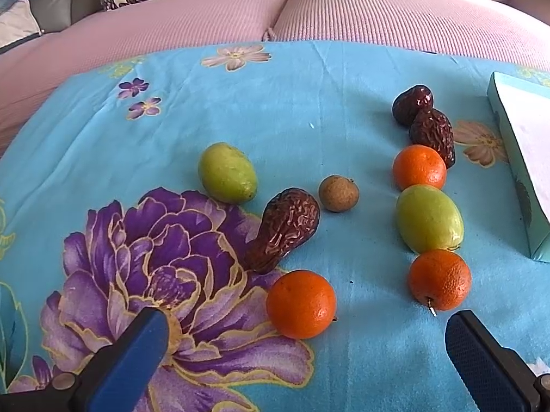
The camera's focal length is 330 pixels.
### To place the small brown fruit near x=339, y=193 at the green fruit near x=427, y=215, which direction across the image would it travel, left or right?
right

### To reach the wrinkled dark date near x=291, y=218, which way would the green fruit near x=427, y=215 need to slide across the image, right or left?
left

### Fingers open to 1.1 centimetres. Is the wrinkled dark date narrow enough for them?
no

